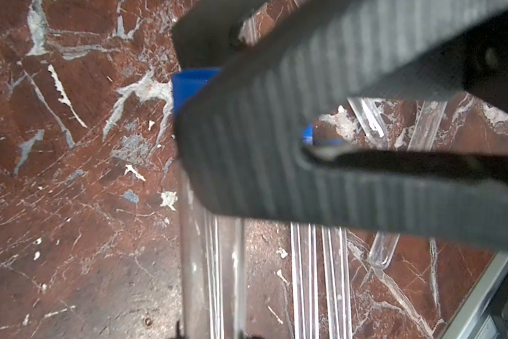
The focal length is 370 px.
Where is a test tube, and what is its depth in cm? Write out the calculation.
Location: (210, 332)
Opposite edges: (183, 322), (244, 320)
Size in the image = √((244 - 183)² + (322 - 320)²) = 61 px
True size ≈ 1.4 cm
Depth = focal length · true size / size in the image = 370 · 1.4 / 61 = 8.5 cm
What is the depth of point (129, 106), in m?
0.193
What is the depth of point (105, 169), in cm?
18.7
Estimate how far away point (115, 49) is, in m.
0.191
